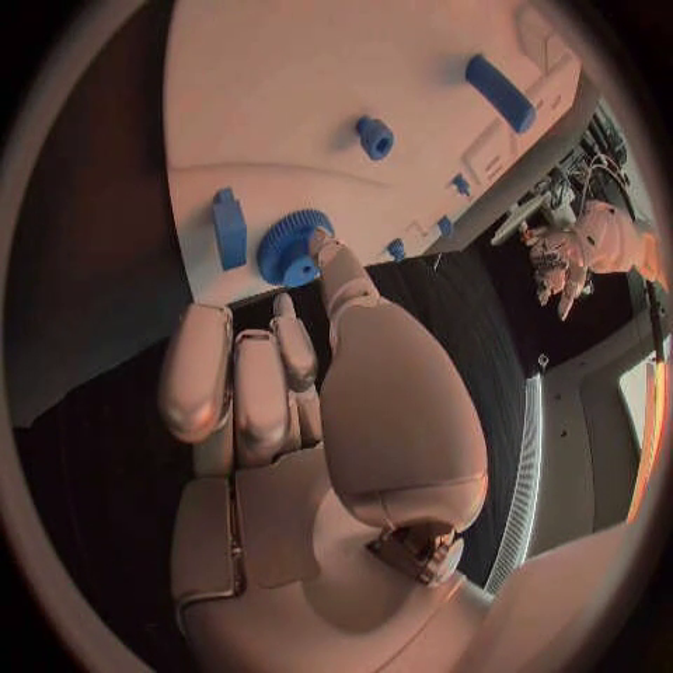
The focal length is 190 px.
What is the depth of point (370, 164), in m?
0.092
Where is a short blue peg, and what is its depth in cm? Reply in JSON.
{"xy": [376, 136], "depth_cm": 6.0}
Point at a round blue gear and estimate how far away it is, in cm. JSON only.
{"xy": [292, 246], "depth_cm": 12.0}
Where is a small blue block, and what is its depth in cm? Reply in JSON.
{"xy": [230, 229], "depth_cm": 6.7}
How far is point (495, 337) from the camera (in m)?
1.424
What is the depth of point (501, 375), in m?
1.247
